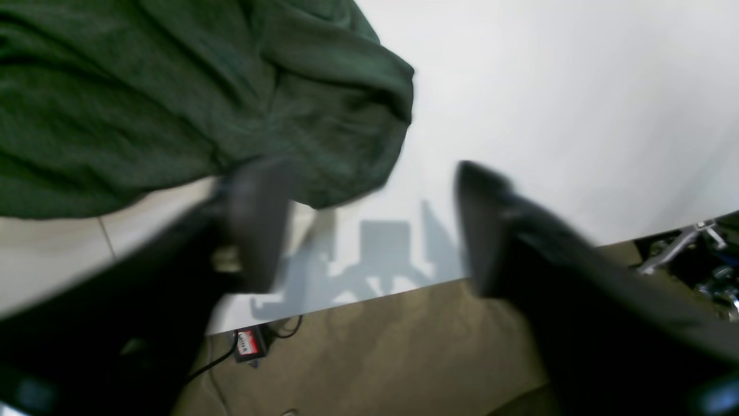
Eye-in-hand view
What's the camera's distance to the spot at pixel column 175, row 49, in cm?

19.4 cm

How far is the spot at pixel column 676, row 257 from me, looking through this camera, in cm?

42.2 cm

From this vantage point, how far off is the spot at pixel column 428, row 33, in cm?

21.4 cm

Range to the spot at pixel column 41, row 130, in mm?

191 mm

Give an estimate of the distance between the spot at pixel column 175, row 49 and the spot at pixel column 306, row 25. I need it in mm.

82 mm

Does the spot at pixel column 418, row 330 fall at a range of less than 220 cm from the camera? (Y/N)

Y

